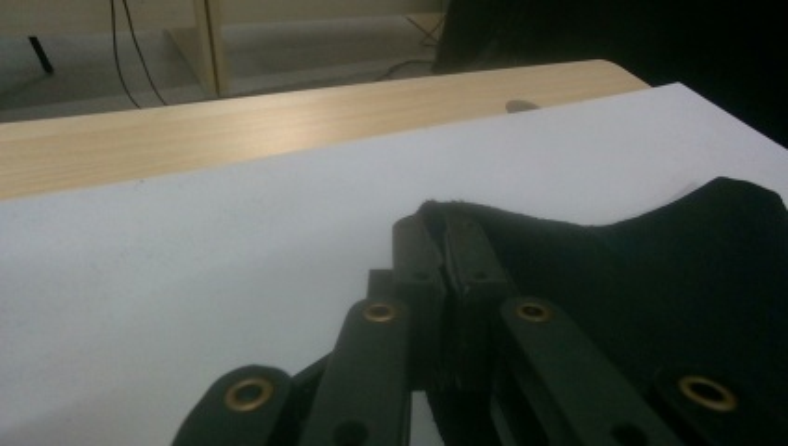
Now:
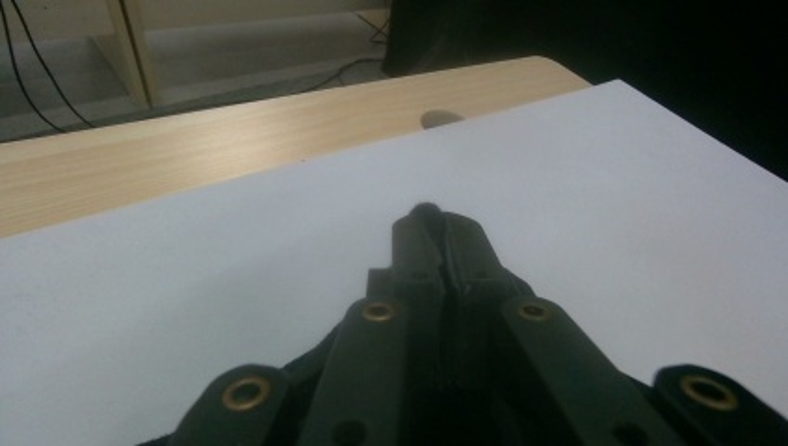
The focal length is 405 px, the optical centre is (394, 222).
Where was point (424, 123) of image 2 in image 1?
[507, 109]
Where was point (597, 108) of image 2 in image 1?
[657, 106]
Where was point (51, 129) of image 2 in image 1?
[134, 107]
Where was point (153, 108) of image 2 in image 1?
[220, 96]
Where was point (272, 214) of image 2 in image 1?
[406, 166]
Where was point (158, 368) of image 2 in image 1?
[349, 257]
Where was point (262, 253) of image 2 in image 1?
[404, 192]
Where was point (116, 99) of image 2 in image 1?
[188, 86]
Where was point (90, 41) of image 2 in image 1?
[166, 34]
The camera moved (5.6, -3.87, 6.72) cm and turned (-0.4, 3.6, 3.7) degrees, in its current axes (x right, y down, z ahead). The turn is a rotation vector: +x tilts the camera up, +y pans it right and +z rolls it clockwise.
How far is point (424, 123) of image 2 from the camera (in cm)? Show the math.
Same point in image 1: (507, 109)
Lens distortion: small
With the camera's turn undone = (507, 109) rotated by (0.4, -3.6, -3.7) degrees = (473, 101)
Parallax in x = 473 - 424 = 49 px
Pixels from centre = 473 - 394 = 79 px
Depth = (focal length * move right - pixels from centre * move ahead) / parallax = (405 * 5.6 - 79 * 6.72) / 49 = (2268 - 530.88) / 49 = 1737.12 / 49 = 35.5 cm
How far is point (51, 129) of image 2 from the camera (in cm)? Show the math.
Same point in image 1: (134, 107)
Lens distortion: small
With the camera's turn undone = (134, 107) rotated by (0.4, -3.6, -3.7) degrees = (89, 117)
Parallax in x = 89 - 51 = 38 px
Pixels from centre = 89 - 394 = -305 px
Depth = (focal length * move right - pixels from centre * move ahead) / parallax = (405 * 5.6 - (-305) * 6.72) / 38 = (2268 - (-2049.6)) / 38 = 4317.6 / 38 = 113.6 cm
